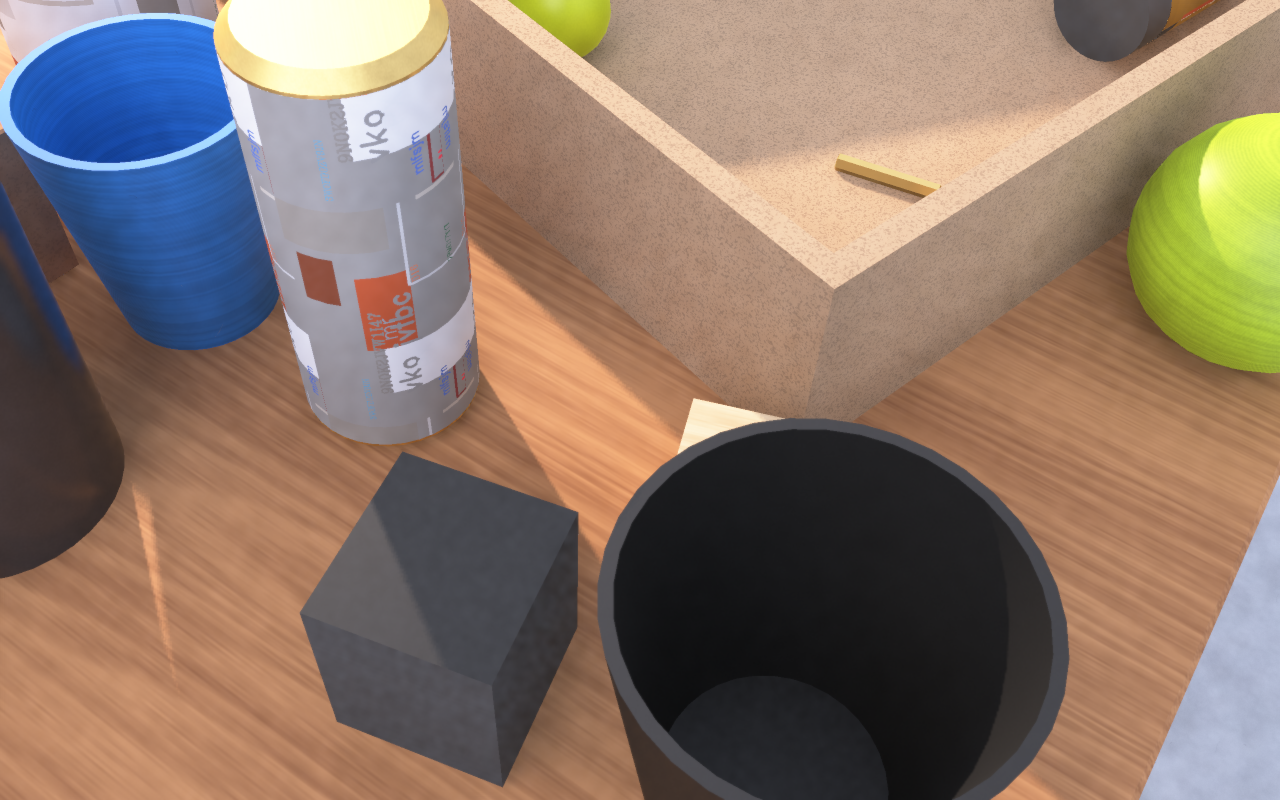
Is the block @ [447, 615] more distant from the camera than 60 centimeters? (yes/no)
no

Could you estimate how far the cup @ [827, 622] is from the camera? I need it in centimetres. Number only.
30.3

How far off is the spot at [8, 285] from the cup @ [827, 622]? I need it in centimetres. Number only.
21.0

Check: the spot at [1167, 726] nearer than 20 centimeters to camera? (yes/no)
no

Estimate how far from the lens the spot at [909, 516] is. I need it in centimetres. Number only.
27.0

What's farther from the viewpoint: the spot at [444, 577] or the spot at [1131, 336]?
spot at [1131, 336]

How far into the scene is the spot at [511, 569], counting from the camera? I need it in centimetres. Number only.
27.9

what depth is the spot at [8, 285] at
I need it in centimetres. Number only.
28.5

